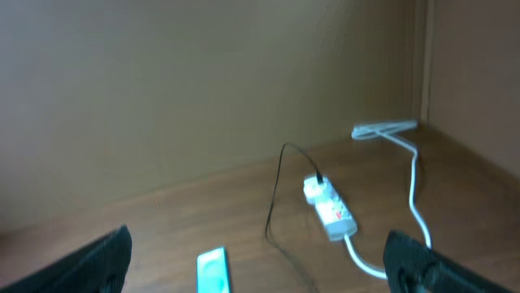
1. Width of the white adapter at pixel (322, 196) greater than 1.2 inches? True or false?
True.
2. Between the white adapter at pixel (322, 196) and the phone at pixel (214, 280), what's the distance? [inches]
12.2
